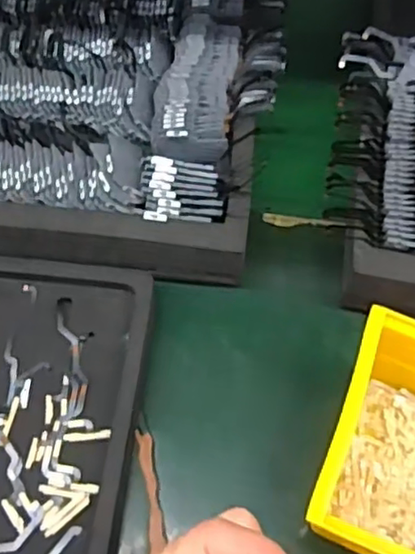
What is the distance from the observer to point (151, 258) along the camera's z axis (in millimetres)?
383

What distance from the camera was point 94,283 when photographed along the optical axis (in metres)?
0.399

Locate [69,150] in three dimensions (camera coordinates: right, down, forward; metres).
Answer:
(-0.096, -0.088, 0.419)

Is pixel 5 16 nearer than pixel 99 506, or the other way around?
pixel 99 506

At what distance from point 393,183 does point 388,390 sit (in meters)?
0.121

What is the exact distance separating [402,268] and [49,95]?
0.885 ft

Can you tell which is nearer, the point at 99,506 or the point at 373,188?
the point at 99,506

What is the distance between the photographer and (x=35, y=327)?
15.24 inches

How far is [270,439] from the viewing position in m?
0.371

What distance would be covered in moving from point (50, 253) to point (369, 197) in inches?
7.89

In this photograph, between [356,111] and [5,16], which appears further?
[5,16]

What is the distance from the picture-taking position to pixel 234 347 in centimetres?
39.5

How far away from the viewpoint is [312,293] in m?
0.405

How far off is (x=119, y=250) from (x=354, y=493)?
18.5 centimetres

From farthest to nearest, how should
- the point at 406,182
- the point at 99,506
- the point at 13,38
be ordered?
the point at 13,38 → the point at 406,182 → the point at 99,506

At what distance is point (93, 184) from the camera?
394 mm

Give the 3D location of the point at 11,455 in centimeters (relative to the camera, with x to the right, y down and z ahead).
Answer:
(-11.0, 9.8, 35.4)

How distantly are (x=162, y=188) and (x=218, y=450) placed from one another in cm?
15.7

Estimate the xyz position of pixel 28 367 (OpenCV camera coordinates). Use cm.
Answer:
(-10.8, 5.3, 37.7)

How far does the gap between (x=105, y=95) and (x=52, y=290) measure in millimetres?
146

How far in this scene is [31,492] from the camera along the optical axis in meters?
0.345

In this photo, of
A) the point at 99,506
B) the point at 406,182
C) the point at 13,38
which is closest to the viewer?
the point at 99,506

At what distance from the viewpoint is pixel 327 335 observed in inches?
15.48
